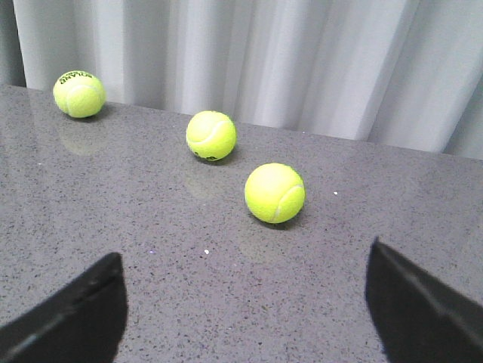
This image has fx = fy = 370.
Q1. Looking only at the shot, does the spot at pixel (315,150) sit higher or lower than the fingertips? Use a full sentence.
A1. The spot at pixel (315,150) is higher in the shot.

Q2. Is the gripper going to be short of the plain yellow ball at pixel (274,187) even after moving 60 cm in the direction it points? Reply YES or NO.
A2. NO.

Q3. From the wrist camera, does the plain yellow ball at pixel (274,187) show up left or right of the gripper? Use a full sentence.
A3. The lateral correction needed for the plain yellow ball at pixel (274,187) is to the right.

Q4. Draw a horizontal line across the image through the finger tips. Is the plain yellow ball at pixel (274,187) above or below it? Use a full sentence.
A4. The plain yellow ball at pixel (274,187) appears above the finger tips in the image.

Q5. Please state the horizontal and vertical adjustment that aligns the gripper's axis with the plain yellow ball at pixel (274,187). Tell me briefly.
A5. It's 3.2 cm right and 8.0 cm down.

